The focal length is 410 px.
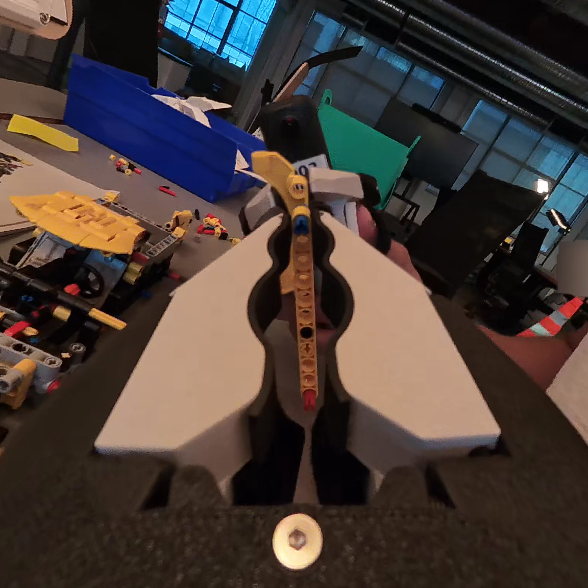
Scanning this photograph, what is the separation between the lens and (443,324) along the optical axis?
3.44 inches

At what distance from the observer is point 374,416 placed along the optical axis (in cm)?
7.0

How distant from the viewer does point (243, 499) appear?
0.696ft

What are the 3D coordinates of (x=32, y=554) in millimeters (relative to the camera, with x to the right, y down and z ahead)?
(-33, 32, 57)

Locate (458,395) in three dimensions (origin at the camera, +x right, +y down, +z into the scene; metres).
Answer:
(0.029, 0.017, 0.073)

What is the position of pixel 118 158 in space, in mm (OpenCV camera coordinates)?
(-261, -206, 606)

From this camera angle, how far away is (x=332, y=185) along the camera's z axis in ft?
0.627

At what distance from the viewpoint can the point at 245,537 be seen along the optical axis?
0.175 ft

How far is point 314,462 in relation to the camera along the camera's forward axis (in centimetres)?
26.0

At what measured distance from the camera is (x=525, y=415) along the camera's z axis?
0.230ft

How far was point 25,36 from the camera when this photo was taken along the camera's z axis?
4.111 m

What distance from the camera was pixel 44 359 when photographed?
0.200m
